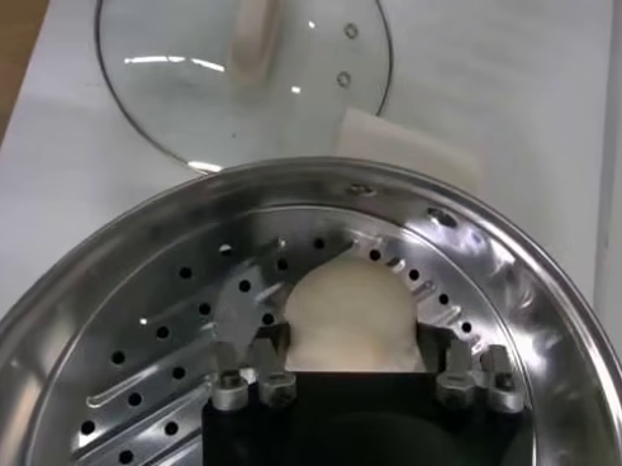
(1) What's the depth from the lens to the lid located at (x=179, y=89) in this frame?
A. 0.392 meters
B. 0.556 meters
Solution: A.
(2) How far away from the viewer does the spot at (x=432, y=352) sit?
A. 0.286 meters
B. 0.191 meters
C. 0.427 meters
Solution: B.
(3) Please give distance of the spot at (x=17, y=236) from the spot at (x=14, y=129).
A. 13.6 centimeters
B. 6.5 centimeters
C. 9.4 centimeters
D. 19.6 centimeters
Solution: C.
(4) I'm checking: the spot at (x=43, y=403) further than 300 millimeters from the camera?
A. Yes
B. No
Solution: B.
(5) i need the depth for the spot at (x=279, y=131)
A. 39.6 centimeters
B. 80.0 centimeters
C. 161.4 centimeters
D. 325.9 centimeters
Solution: A.
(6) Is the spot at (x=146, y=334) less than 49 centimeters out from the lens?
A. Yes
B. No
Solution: A.
